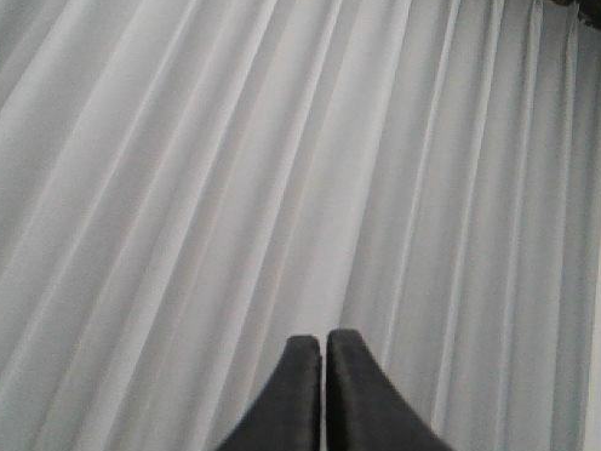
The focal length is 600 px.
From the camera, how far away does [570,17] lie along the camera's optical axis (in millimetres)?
1773

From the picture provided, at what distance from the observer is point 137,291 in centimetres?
90.5

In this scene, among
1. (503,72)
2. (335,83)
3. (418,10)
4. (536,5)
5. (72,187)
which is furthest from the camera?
(536,5)

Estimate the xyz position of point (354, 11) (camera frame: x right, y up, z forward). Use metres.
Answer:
(0.118, 0.469, 1.318)

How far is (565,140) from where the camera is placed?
1633 millimetres

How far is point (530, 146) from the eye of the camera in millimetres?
1546

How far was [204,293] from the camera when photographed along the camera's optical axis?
38.26 inches

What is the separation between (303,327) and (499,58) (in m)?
0.956

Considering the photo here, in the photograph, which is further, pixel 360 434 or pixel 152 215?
pixel 152 215

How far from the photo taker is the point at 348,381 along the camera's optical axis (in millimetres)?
96

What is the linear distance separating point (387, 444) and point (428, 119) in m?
1.319

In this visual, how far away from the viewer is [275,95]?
1.151 m

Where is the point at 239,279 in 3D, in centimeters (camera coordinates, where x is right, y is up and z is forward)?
(-10.1, -8.9, 99.9)

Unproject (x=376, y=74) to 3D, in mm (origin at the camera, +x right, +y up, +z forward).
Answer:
(163, 326, 1294)

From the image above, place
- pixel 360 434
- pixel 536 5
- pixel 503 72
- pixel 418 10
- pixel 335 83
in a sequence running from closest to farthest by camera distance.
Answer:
1. pixel 360 434
2. pixel 335 83
3. pixel 418 10
4. pixel 503 72
5. pixel 536 5

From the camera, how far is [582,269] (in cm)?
156.6

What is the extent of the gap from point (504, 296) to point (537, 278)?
14.4cm

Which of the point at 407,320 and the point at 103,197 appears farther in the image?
the point at 407,320

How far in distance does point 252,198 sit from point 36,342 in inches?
16.18

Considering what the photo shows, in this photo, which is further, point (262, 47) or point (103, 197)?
point (262, 47)

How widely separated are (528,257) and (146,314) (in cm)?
94.2

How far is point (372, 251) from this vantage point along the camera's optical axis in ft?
3.804

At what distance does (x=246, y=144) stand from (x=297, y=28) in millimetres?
302
